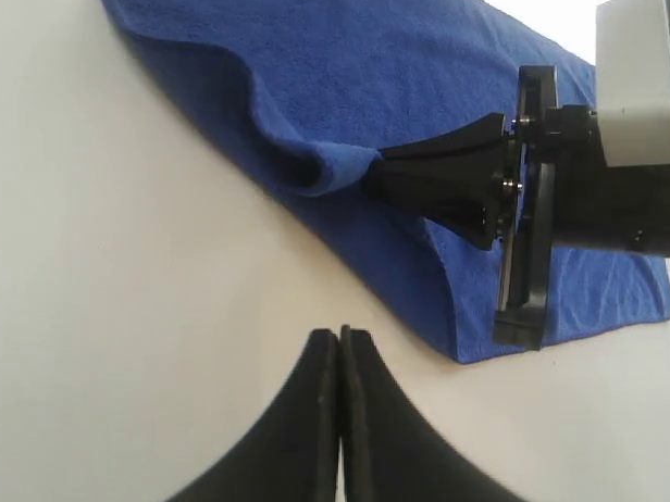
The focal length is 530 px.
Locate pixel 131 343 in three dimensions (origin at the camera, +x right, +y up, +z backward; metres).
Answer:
(-0.077, -0.035, -0.205)

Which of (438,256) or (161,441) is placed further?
(438,256)

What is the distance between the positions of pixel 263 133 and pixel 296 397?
190 millimetres

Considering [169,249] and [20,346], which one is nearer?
[20,346]

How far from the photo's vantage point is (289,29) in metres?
0.281

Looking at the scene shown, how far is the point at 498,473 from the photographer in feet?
1.144

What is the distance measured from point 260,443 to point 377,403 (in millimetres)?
20

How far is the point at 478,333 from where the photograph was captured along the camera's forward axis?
0.355 m

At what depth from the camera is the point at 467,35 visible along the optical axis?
403 millimetres

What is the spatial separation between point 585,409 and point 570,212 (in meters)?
0.271

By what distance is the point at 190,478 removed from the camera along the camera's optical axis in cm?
21.3

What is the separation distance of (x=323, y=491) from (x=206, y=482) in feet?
0.046

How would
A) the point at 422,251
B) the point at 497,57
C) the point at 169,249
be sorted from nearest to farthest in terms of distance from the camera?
the point at 169,249, the point at 422,251, the point at 497,57

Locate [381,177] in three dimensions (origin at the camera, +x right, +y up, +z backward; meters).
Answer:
(0.025, 0.039, -0.283)

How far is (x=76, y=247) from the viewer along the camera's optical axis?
0.198m

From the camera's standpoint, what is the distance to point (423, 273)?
0.326 meters

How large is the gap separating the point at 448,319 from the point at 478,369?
0.045 meters

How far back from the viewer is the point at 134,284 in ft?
0.689

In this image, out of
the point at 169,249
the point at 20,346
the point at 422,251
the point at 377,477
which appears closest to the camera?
the point at 377,477

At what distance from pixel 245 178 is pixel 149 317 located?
80mm

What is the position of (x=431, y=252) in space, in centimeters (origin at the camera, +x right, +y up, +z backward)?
(6.0, -0.1, -33.2)

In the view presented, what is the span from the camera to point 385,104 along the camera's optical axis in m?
0.326

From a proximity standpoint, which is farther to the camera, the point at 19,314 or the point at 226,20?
the point at 226,20
